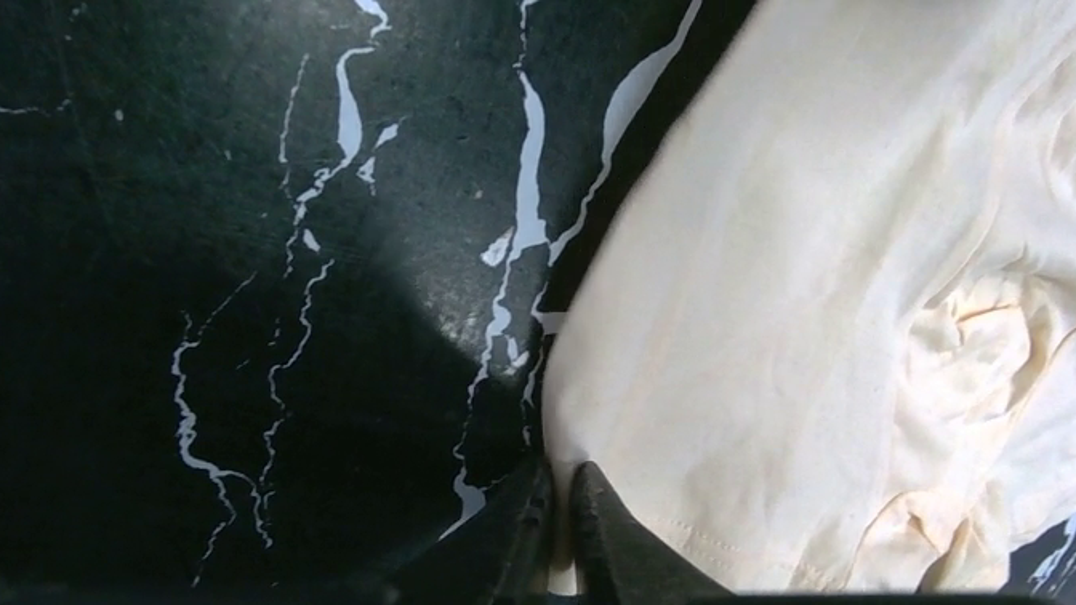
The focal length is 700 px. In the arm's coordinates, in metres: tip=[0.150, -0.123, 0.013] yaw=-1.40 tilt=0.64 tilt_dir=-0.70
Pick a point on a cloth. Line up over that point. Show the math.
Cloth: pixel (923, 272)
Spot straight below the gripper: (554, 469)
Error right in the image ~ 0.112 m
Error up in the image ~ 0.028 m
Image right, in the arm's axes = (cos(yaw), sin(yaw)) = (cos(-1.40), sin(-1.40)) = (0.170, -0.985)
Image up, in the arm's axes = (-sin(yaw), cos(yaw)) = (0.985, 0.170)
Move = error right * image right + error up * image up = 0.112 * (0.170, -0.985) + 0.028 * (0.985, 0.170) = (0.047, -0.106) m
New position = tip + move = (0.150, -0.123) + (0.047, -0.106) = (0.197, -0.229) m
Distance to move = sqrt(0.047**2 + (-0.106)**2) = 0.116 m
Lined up before the move (within 0.02 m)? 0.116 >= 0.02, so no
